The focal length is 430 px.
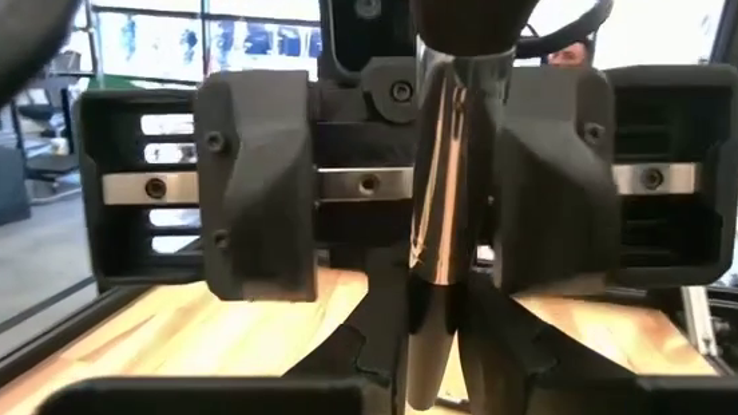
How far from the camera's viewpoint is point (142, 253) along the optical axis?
138 mm

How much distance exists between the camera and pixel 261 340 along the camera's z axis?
501 mm

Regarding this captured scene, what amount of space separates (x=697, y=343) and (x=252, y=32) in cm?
440.2

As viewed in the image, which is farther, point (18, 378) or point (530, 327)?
point (18, 378)

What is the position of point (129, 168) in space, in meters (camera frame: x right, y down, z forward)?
(-0.071, -0.012, 0.133)

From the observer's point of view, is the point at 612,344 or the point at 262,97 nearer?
the point at 262,97

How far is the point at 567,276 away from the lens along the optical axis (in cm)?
8.3

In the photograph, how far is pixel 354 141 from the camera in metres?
0.136

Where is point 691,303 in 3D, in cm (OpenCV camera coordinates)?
(43.6, 12.9, 55.3)

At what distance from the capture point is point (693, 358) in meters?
0.504

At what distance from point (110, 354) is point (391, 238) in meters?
0.456

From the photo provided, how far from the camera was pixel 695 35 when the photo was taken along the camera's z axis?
3.324 m

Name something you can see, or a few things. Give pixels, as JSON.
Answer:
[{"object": "makeup brush", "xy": [443, 172]}]

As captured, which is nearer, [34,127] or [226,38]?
[34,127]

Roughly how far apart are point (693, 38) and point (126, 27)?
5094mm

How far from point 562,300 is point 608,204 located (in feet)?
1.983

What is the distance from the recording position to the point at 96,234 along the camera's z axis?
0.129 m

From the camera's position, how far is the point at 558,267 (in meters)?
0.083
